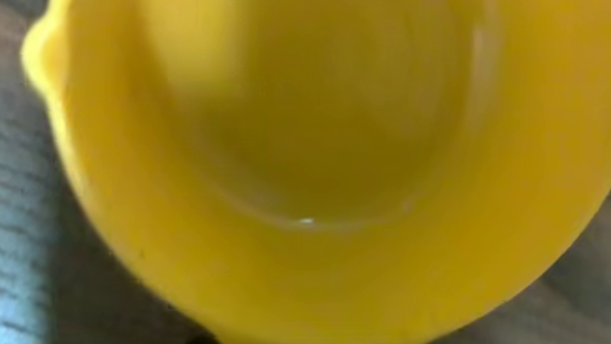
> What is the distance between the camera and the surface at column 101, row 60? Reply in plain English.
Around 7.7 centimetres.
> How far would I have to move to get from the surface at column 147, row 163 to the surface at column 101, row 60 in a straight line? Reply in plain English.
The distance is about 1.6 centimetres.
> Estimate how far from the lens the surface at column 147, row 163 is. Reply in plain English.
The camera is 8.3 centimetres from the surface at column 147, row 163.
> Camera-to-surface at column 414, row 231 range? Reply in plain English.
The camera is 9.2 centimetres from the surface at column 414, row 231.
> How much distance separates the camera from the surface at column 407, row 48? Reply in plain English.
It's roughly 9.1 centimetres from the lens.
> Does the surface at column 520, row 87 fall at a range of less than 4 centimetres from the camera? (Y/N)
N.
